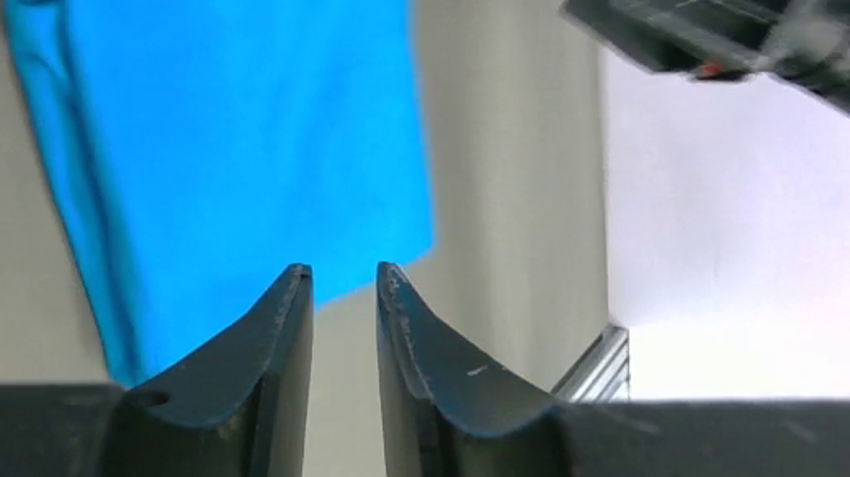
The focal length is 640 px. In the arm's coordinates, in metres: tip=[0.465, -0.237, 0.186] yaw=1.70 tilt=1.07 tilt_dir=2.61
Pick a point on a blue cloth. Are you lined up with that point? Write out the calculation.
Blue cloth: at (223, 98)
Spot straight below the gripper: (30, 212)
Offset right in the picture ≈ 0.085 m
Offset up in the picture ≈ 0.049 m
Picture right, in the arm's axes = (cos(yaw), sin(yaw)) = (cos(1.70), sin(1.70)) = (-0.129, 0.992)
Picture up, in the arm's axes = (-sin(yaw), cos(yaw)) = (-0.992, -0.129)
Move = offset right × picture right + offset up × picture up = 0.085 × (-0.129, 0.992) + 0.049 × (-0.992, -0.129) = (-0.060, 0.078) m
Target = tip + move = (0.465, -0.237) + (-0.060, 0.078) = (0.405, -0.159) m
Length of the move = √((-0.060)² + 0.078²) = 0.098 m
Lined up (within 0.02 m)? 0.098 ≥ 0.02, so no
